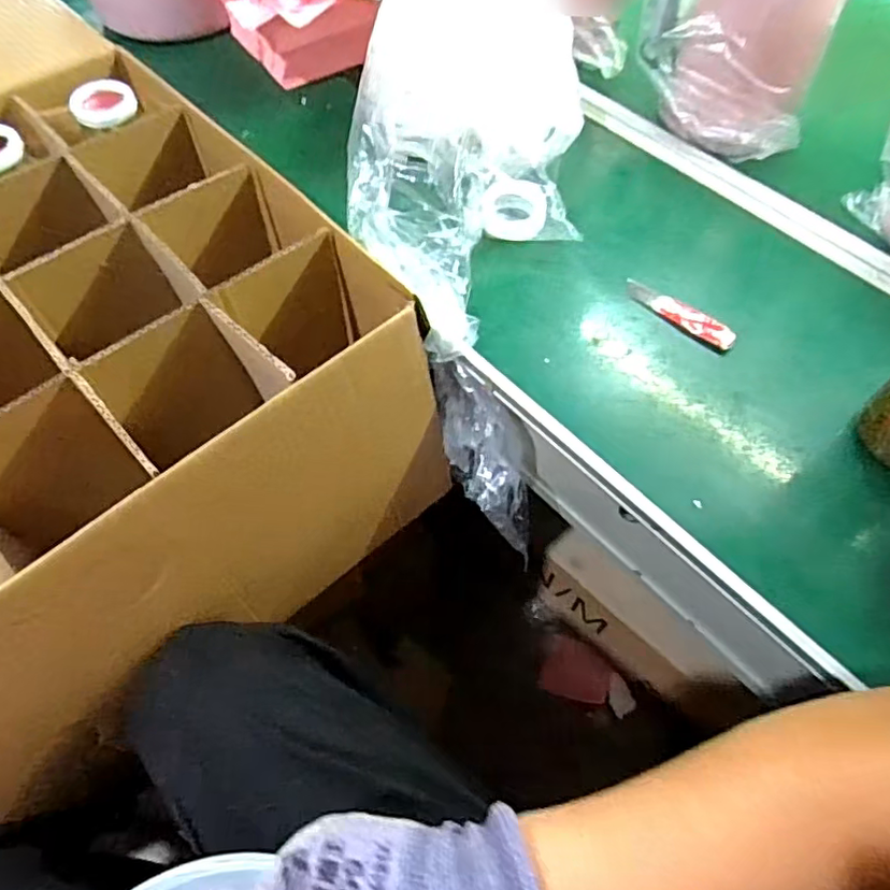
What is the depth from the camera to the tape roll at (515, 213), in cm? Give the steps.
Edges: (515, 178), (515, 242)
Real size parallel to the image plane ≈ 6.2 cm
Size in pixels = 242 − 178 = 64 px
Focal length ≈ 630 px
Depth = focal length × real size / size in pixels = 630 × 6.2 / 64 = 61.0 cm
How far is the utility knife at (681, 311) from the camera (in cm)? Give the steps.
Edges: (627, 286), (734, 345)
Real size parallel to the image plane ≈ 10.8 cm
Size in pixels = √((734 − 627)² + (345 − 286)²) = 122 px
Depth = focal length × real size / size in pixels = 630 × 10.8 / 122 = 55.8 cm
